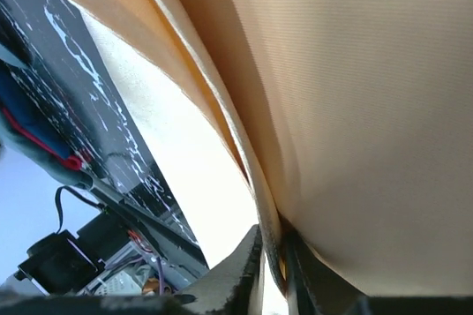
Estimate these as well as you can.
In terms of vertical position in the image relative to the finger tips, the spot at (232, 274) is further down.
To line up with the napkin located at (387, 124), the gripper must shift right.
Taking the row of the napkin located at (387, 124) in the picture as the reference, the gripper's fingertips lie below it.
